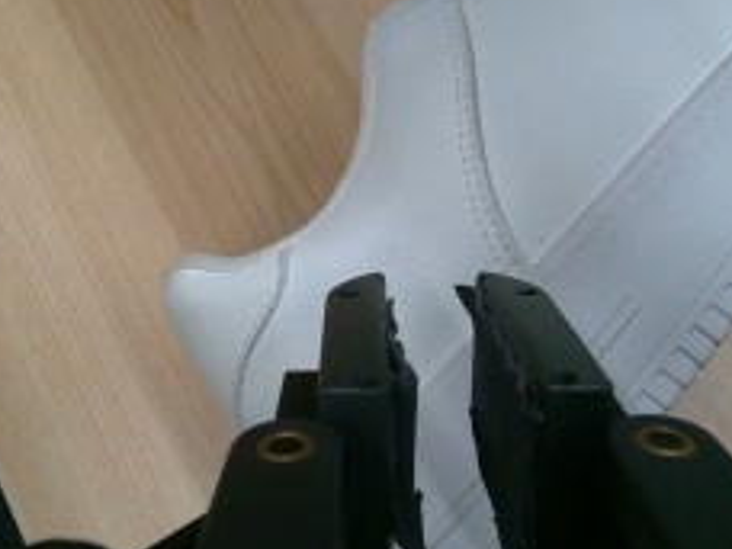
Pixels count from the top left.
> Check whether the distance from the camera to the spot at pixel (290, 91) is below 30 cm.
yes
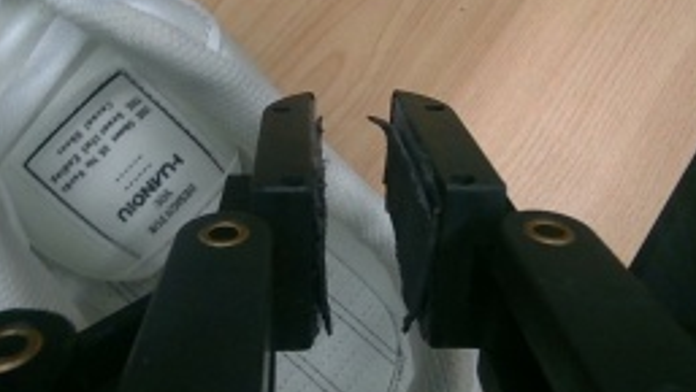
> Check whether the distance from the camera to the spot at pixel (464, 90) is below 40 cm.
yes
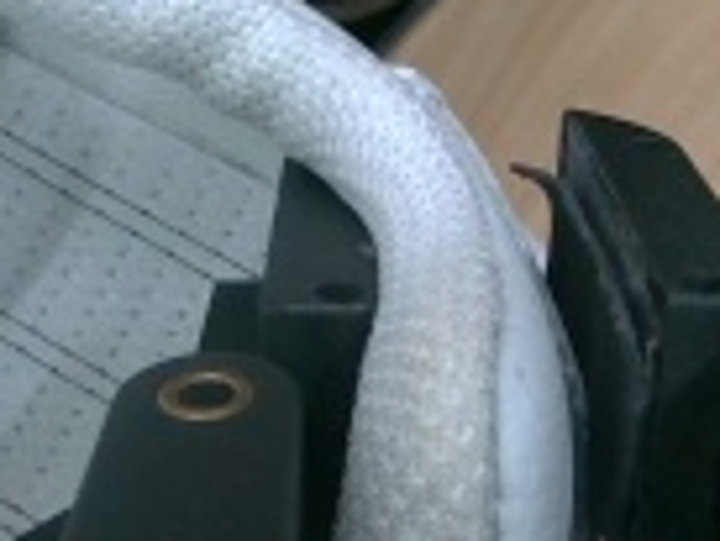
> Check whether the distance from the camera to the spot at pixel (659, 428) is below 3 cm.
no
